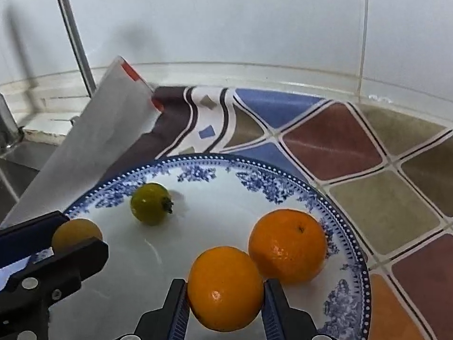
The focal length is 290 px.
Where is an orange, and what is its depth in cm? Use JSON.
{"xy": [224, 288], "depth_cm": 10.2}
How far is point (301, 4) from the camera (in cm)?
19.4
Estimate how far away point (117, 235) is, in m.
0.197
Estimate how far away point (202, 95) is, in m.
0.261
